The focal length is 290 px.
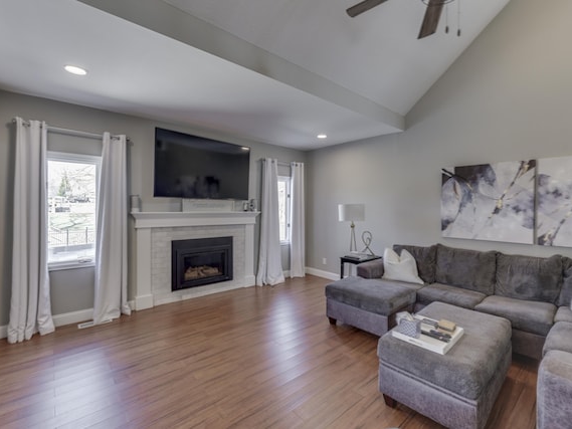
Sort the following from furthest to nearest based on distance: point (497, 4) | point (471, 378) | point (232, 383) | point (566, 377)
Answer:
point (497, 4), point (232, 383), point (471, 378), point (566, 377)

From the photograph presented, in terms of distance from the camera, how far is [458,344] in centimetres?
198

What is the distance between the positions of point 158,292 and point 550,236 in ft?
15.9

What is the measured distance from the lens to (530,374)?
2422 mm

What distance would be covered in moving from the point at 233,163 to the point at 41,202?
2.49m

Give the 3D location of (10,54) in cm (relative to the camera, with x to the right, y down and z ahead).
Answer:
(-219, -127, 228)

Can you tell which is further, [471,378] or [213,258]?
[213,258]

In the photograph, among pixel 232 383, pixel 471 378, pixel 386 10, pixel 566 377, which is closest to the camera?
pixel 566 377

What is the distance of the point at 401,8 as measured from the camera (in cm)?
276

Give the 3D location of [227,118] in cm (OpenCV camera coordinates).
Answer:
(-78, -129, 383)

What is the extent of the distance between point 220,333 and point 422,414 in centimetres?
209

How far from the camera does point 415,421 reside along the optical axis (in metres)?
1.90

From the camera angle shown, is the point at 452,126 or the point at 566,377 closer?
the point at 566,377

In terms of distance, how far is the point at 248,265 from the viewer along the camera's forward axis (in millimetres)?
5052

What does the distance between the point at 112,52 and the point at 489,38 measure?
4.14 m

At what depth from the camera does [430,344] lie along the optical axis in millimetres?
1900

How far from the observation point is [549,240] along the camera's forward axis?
3.12 m

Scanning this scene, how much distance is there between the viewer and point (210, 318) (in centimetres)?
358

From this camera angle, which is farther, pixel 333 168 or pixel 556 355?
pixel 333 168

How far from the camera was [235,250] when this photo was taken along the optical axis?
16.1 ft

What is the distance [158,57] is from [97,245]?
7.84 ft

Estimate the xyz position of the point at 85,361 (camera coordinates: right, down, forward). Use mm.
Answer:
(-1794, 1316, 2574)

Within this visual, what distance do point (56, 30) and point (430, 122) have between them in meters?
4.20
